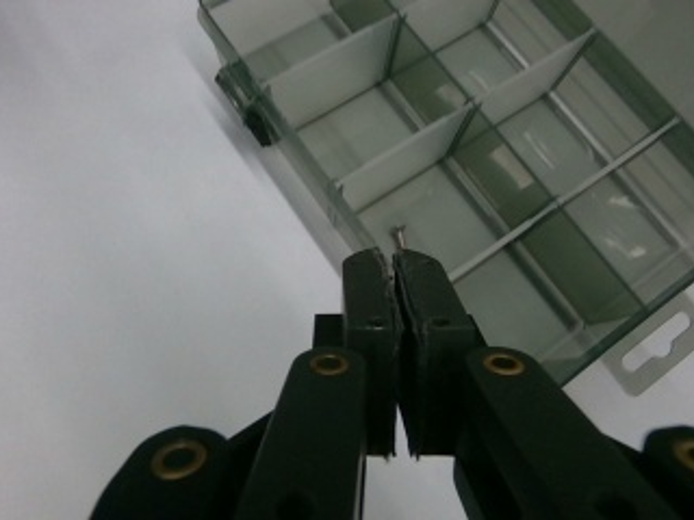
Question: Camera distance of the tiny metal screw located at x=397, y=232?
Answer: around 20.1 cm

Question: Ranking pixel x=406, y=497 and pixel x=178, y=100 by distance from the camera, which comes out farther?
Answer: pixel x=178, y=100

Question: Depth to pixel x=213, y=122, please.
Answer: around 21.3 cm

Question: how much deeper in the frame is pixel x=554, y=187 than pixel x=63, y=367
Answer: around 3.1 cm

Question: What's the z-distance of pixel x=250, y=230 from the camera?
Answer: around 20.0 cm

Question: camera to pixel x=226, y=150 distance pls
Answer: around 21.0 cm

Question: So how far is pixel x=554, y=187 from the tiny metal screw located at x=397, y=232?
Answer: around 7.5 cm

Question: From pixel x=406, y=497, how far is pixel x=213, y=122?
Answer: around 17.7 cm

